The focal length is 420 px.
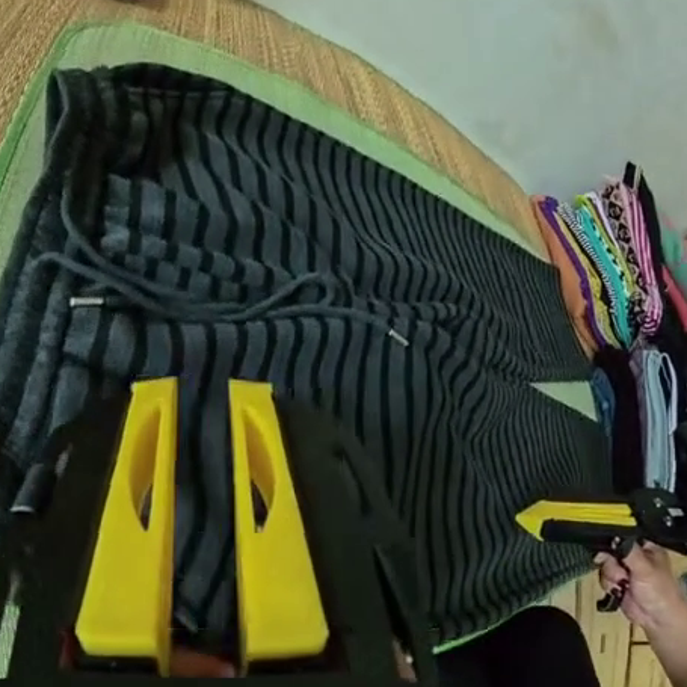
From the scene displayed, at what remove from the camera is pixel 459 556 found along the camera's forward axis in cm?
35.2

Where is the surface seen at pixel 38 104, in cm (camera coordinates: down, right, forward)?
(-21.0, -22.9, 26.0)

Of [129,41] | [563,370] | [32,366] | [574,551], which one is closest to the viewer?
[32,366]

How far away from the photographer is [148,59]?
37.0cm

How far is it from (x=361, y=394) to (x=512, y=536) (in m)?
0.253

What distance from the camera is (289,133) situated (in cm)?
42.0

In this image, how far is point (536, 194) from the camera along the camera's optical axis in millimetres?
1165

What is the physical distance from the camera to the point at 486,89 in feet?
2.764

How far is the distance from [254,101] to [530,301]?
1.840 ft

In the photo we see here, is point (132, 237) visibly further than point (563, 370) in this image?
No

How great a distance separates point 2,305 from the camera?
0.572 feet

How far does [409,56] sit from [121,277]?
0.793m

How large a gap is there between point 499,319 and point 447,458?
0.858 feet

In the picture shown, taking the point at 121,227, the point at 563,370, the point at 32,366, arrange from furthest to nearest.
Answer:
the point at 563,370, the point at 121,227, the point at 32,366

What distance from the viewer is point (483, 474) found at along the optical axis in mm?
421

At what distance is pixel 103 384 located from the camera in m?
0.194

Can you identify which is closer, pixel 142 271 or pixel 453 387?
pixel 142 271

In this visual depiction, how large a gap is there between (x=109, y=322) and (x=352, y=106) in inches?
21.68

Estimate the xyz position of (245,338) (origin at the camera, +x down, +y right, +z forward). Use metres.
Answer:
(-0.004, -0.064, 0.274)

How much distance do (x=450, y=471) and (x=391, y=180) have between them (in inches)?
13.94

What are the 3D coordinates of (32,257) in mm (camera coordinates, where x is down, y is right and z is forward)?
(-56, -171, 195)

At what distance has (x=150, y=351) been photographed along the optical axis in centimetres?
22.4
